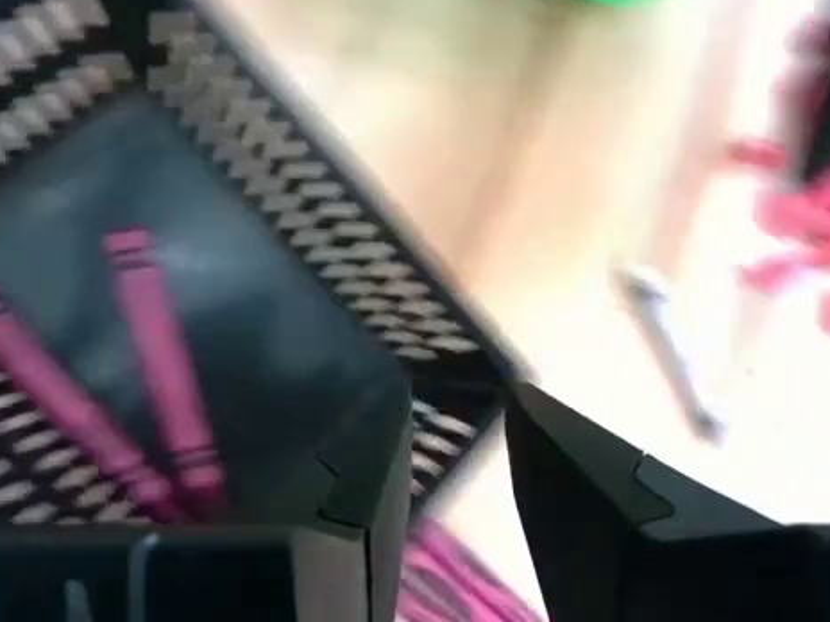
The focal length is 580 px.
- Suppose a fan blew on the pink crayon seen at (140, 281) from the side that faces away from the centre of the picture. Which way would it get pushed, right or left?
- right
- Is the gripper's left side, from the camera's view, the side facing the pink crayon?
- yes
